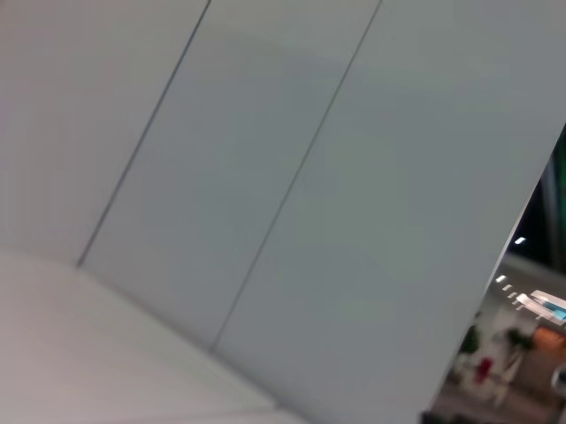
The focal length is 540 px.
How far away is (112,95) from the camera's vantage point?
1110 mm

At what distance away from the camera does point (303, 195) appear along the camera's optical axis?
3.228ft

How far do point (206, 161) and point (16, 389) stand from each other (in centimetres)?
63.3

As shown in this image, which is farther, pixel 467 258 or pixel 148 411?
pixel 467 258

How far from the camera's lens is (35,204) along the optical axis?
106.9cm

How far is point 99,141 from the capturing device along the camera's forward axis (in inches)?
44.13

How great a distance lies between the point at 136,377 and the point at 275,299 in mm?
311

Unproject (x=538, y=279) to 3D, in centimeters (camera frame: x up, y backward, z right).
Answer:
(-62.3, -521.3, 250.1)

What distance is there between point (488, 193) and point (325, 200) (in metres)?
0.269

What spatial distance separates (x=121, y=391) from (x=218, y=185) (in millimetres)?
503

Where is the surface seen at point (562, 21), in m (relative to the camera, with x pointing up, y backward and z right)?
(0.304, -0.852, 0.449)

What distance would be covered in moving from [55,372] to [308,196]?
1.701ft

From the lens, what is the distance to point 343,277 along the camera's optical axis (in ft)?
3.002

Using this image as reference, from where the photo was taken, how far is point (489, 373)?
5.287m

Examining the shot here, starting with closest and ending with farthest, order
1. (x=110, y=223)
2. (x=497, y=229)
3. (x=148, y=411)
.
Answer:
(x=148, y=411) < (x=497, y=229) < (x=110, y=223)

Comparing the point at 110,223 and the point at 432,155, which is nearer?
the point at 432,155

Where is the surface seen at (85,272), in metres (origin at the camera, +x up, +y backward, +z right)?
(-0.125, -1.174, -0.415)

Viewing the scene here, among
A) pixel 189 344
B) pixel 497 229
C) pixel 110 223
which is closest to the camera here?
pixel 497 229

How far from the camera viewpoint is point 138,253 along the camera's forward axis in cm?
113.3

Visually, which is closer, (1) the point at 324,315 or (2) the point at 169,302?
(1) the point at 324,315

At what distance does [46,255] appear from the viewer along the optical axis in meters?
1.125

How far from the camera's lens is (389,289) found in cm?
87.6

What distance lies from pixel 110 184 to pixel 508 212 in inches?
31.36
